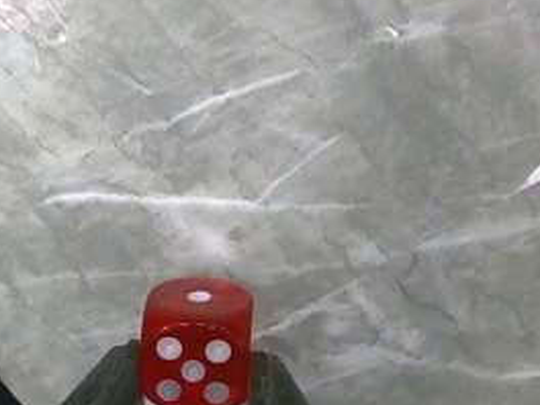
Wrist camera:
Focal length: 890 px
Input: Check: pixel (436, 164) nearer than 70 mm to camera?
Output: nope
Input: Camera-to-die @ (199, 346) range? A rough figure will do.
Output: The die @ (199, 346) sits about 142 mm away.
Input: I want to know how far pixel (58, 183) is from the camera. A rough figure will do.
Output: About 154 mm from the camera.
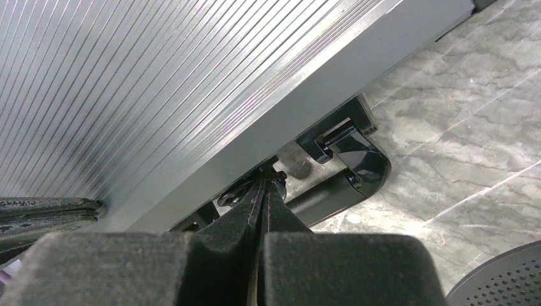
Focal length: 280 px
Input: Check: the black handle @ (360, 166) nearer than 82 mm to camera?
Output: nope
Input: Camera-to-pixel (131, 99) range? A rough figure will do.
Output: Pixel (131, 99) sits about 113 mm away.
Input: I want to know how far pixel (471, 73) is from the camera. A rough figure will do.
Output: About 144 mm from the camera.
